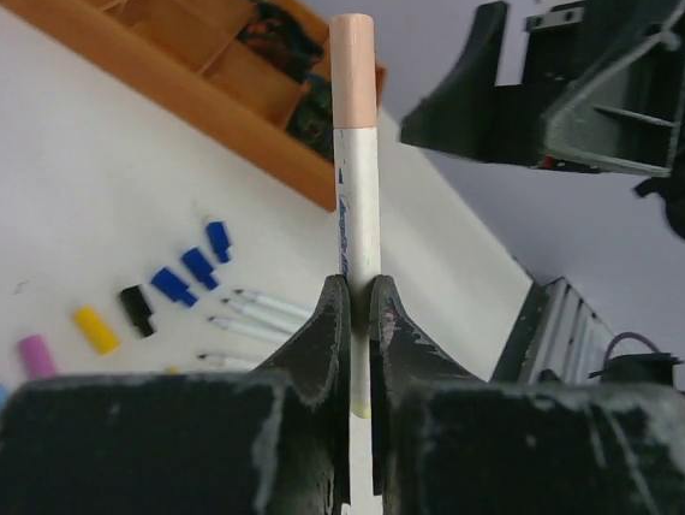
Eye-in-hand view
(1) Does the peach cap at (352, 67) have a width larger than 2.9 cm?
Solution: no
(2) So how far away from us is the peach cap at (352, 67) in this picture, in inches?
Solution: 4.9 in
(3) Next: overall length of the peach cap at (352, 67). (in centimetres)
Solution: 2.9 cm
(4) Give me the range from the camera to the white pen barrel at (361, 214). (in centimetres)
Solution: 13.2 cm
